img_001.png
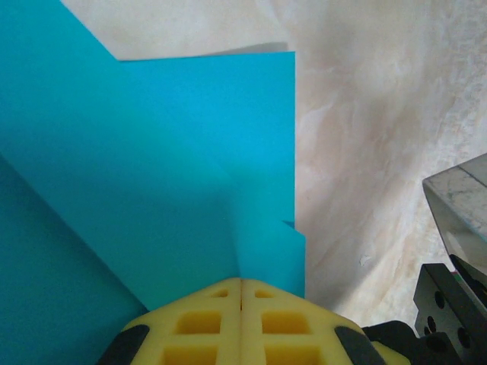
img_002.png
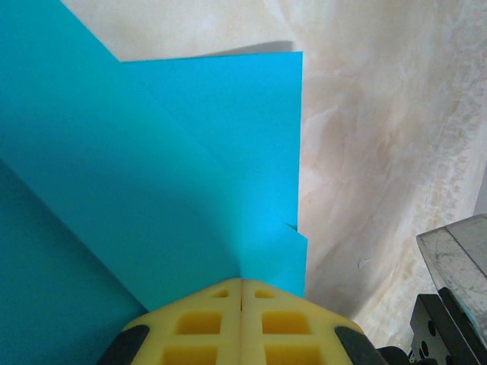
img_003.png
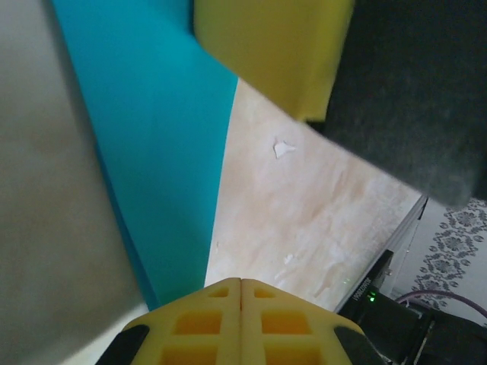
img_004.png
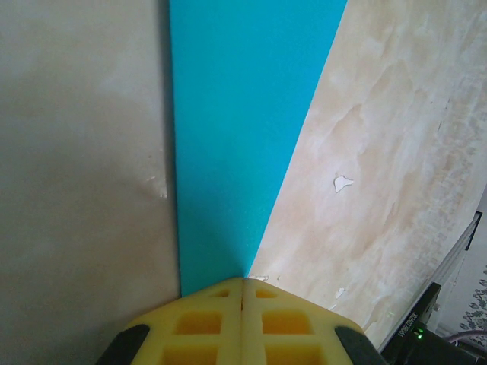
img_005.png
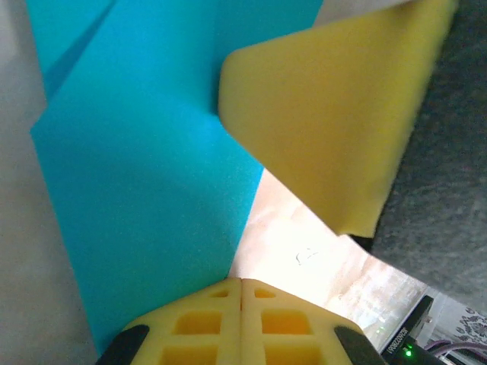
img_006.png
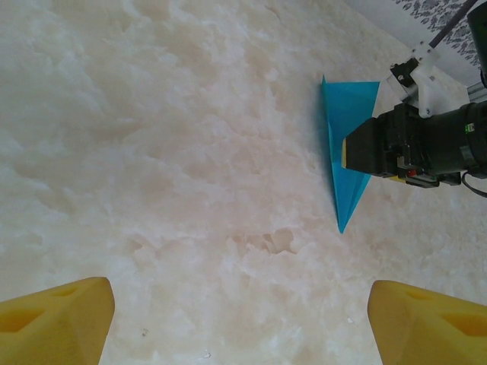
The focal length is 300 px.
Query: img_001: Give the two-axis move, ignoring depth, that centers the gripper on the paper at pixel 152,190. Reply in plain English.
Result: Just 19 mm left and 43 mm up.
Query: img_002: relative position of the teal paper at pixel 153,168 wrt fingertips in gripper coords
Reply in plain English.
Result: Travel 18 mm left, 48 mm up and 12 mm back.
